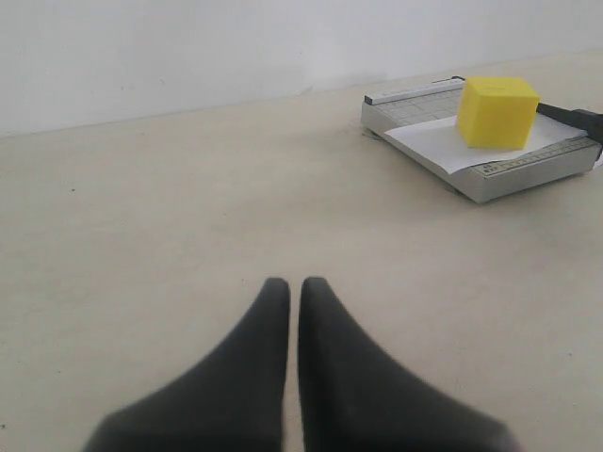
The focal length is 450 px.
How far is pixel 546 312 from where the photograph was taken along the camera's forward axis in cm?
35.7

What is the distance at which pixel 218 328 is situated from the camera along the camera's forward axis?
338 mm

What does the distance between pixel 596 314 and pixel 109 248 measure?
408mm

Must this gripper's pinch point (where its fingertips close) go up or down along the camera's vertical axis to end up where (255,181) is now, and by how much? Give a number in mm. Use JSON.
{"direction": "up", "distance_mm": 56}

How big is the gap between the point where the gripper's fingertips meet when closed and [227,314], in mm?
240

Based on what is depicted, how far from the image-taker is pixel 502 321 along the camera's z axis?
1.142 ft

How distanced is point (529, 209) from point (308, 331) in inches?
17.74

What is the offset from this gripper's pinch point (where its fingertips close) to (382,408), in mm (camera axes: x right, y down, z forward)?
(12, -2, -61)

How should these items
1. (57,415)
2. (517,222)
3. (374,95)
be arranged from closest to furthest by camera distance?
(57,415) < (517,222) < (374,95)

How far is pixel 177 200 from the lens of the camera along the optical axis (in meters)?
0.478

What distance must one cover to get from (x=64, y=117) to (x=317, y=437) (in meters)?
0.634

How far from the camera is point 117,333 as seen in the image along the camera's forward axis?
334mm

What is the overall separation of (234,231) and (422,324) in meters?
0.191

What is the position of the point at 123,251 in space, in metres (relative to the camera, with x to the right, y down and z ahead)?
(-0.153, 0.041, 0.408)

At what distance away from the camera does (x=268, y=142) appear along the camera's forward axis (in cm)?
59.2

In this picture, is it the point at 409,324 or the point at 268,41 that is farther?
the point at 268,41

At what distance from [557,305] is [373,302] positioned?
14.5 centimetres

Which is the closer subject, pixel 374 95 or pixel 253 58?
pixel 374 95

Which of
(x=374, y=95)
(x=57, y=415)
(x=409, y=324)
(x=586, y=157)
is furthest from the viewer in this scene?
(x=374, y=95)

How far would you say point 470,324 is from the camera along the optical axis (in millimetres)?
345

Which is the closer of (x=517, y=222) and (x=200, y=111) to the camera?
(x=517, y=222)

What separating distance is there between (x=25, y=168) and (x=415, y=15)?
1.999 feet

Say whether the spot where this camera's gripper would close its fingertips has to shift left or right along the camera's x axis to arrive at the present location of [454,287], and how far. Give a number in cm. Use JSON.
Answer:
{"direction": "right", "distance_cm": 13.2}

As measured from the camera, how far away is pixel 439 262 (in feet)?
1.323

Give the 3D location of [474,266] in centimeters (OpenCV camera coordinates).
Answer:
(15.7, 5.3, 39.8)

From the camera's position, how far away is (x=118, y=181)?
507mm

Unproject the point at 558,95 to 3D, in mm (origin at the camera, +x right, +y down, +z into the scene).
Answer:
(423, -177, 736)
